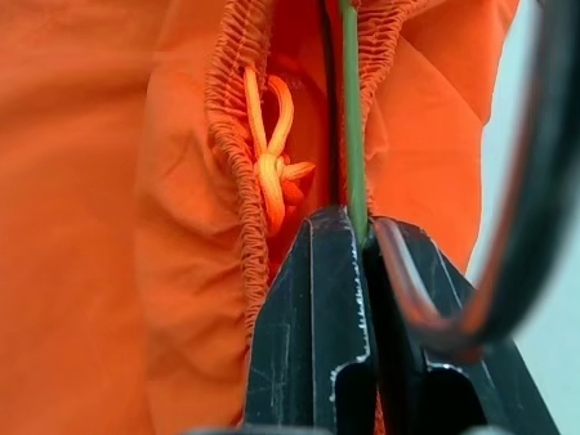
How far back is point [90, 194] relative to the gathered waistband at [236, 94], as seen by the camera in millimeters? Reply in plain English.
That's about 87 millimetres.
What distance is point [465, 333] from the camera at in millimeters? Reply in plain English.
64 millimetres, roughly.
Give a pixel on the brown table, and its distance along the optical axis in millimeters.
I can't spot any brown table.
